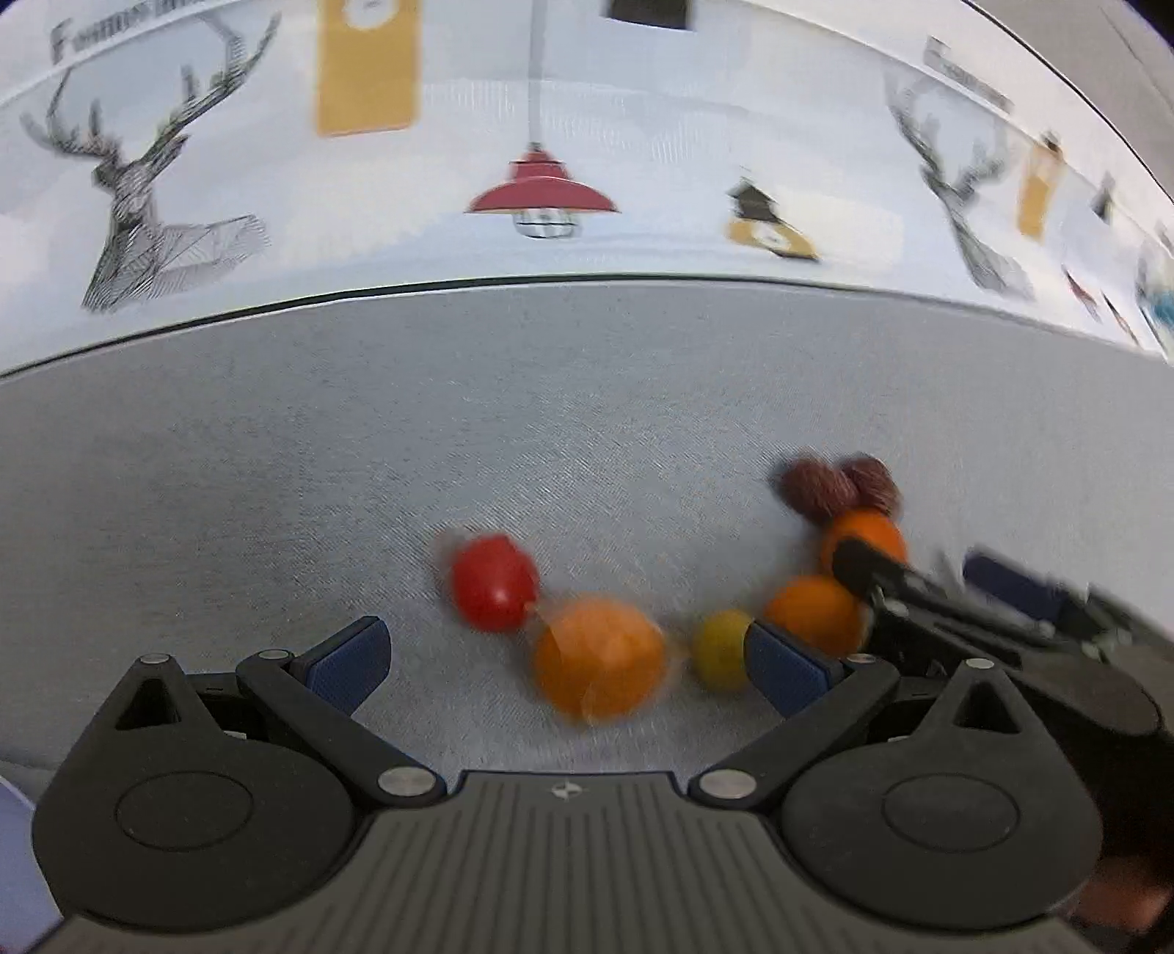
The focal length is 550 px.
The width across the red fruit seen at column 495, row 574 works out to 2.7 centimetres.
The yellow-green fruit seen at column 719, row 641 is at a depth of 17.1 centimetres.
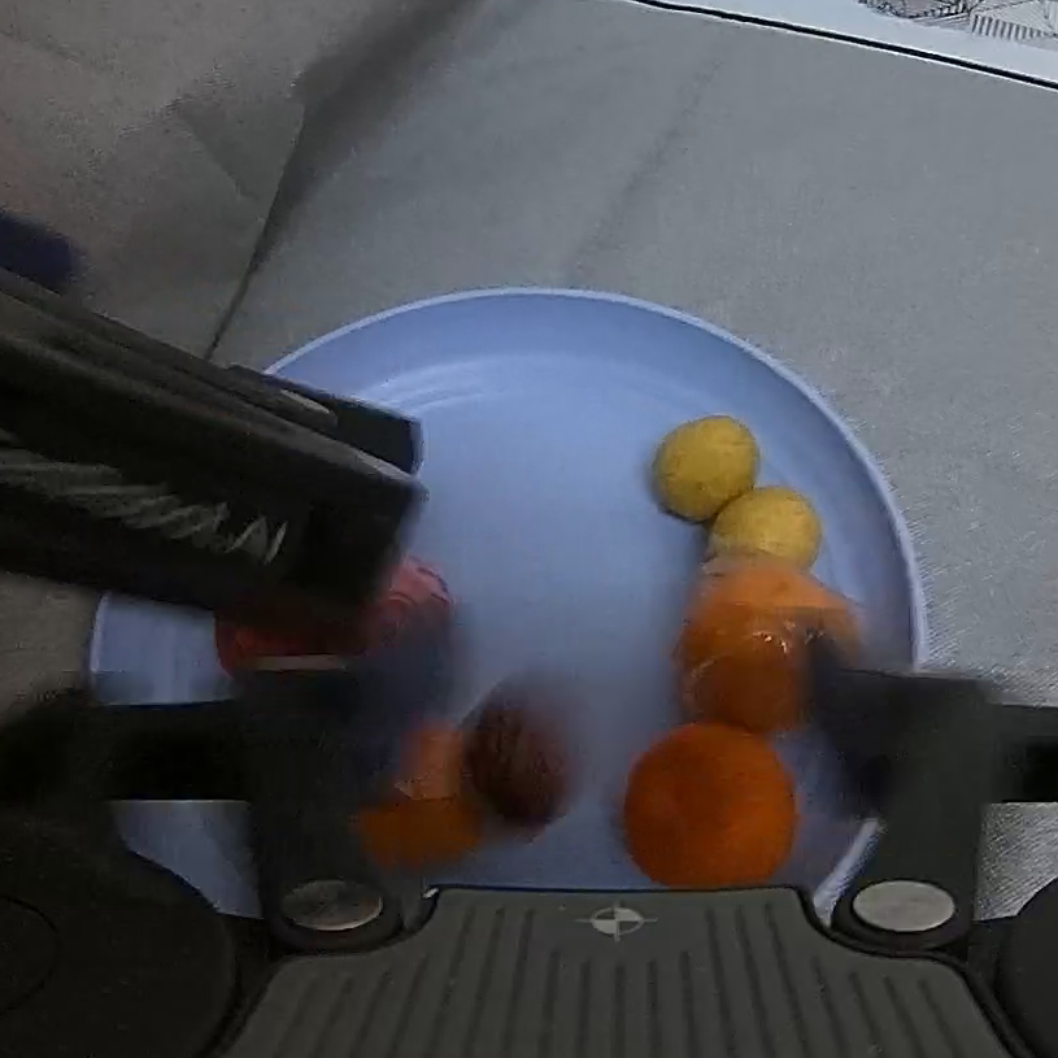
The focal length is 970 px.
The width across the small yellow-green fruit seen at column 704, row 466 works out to 2.8 centimetres.
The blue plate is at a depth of 27.5 centimetres.
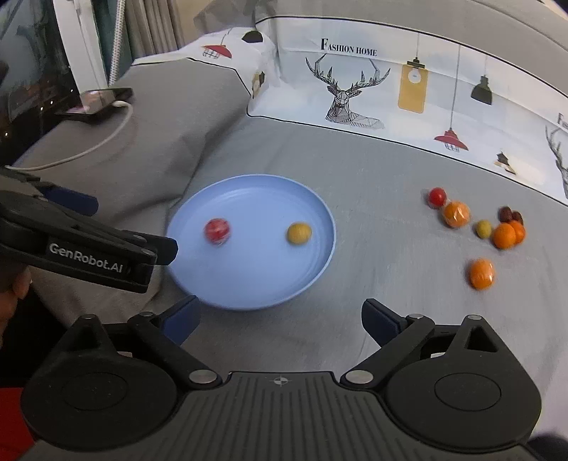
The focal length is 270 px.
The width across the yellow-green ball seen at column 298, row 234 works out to 2.8 centimetres.
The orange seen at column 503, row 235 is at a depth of 27.9 centimetres.
